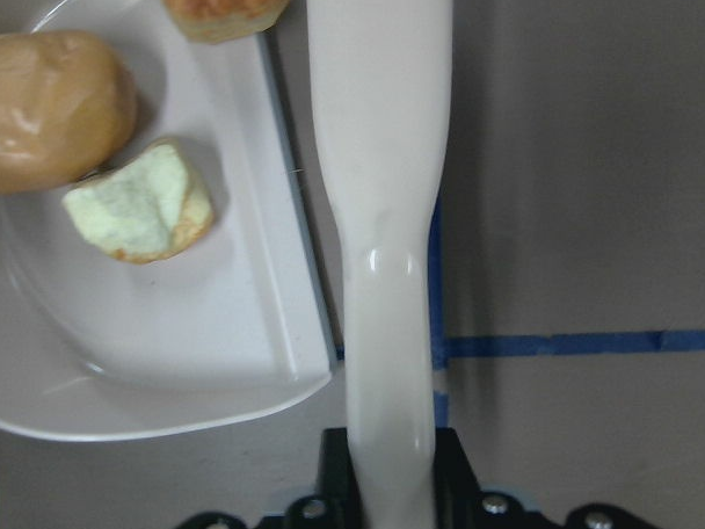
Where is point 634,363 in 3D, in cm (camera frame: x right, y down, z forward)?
(13.5, 4.7, 25.9)

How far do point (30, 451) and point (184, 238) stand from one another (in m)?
0.14

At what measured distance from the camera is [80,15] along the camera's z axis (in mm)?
263

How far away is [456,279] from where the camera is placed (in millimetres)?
261

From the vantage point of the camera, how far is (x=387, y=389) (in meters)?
0.14

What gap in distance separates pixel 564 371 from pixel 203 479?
0.19 meters

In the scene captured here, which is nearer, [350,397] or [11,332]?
[350,397]

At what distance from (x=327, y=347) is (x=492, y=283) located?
8.5 centimetres

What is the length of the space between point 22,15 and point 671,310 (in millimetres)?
347

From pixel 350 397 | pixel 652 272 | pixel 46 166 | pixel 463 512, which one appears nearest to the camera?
pixel 463 512

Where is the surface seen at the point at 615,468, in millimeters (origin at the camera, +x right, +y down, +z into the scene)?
(127, 99, 261)

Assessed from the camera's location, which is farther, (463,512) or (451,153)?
(451,153)

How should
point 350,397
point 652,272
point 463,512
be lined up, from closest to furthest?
point 463,512
point 350,397
point 652,272

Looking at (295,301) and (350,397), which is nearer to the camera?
(350,397)

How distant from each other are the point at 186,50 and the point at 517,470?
10.22 inches

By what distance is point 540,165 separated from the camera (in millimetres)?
256

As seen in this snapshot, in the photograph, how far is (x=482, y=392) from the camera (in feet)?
0.86

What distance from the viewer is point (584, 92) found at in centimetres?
25.4

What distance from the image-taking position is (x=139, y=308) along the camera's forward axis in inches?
10.58

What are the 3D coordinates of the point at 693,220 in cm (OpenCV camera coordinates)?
(16.1, -2.0, 25.4)

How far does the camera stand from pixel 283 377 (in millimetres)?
266

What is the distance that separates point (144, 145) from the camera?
263 mm

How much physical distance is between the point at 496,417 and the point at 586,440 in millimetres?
44
